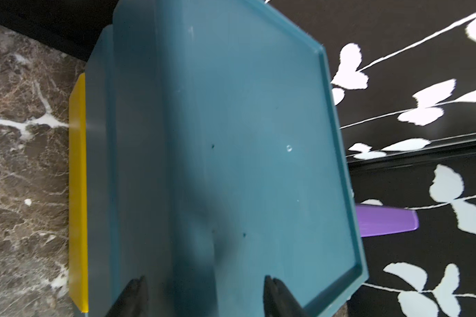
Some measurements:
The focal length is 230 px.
Tell me the gap between the fingertips and the yellow strip near <78, 190>.
=> About 18 cm.
